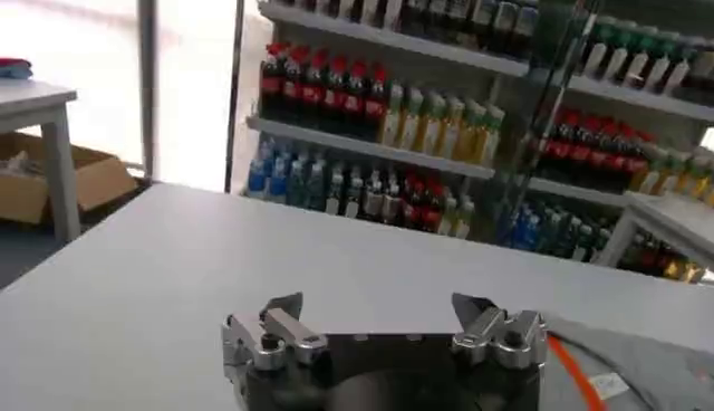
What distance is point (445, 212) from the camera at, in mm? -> 1379
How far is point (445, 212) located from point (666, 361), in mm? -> 975
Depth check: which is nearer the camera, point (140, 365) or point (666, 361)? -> point (140, 365)
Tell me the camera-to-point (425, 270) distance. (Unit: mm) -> 479
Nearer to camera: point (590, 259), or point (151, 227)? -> point (151, 227)
